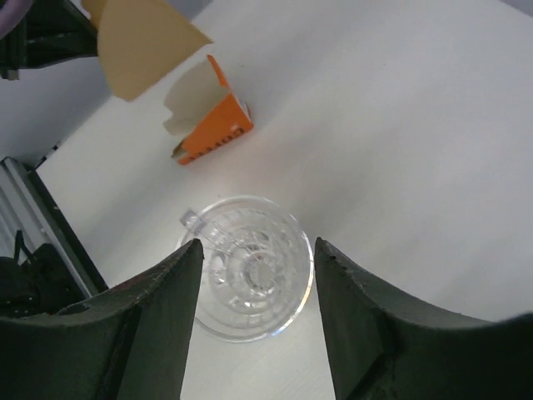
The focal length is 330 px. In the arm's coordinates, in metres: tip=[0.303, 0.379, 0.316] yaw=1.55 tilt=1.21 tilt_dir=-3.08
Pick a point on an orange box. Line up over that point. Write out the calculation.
Orange box: at (210, 117)
Going straight down, the gripper lands at: (311, 290)
Gap right in the picture ≈ -0.106 m
Gap up in the picture ≈ 0.201 m
Picture right, in the arm's axes = (cos(yaw), sin(yaw)) = (cos(1.55), sin(1.55)) = (0.021, 1.000)
Picture up, in the arm's axes = (-sin(yaw), cos(yaw)) = (-1.000, 0.021)
Move = gap right × picture right + gap up × picture up = -0.106 × (0.021, 1.000) + 0.201 × (-1.000, 0.021) = (-0.203, -0.102) m
Target = tip + move = (0.303, 0.379) + (-0.203, -0.102) = (0.100, 0.277) m
Distance to move = √((-0.203)² + (-0.102)²) = 0.227 m
Lined up before the move (within 0.02 m)? 0.227 ≥ 0.02, so no
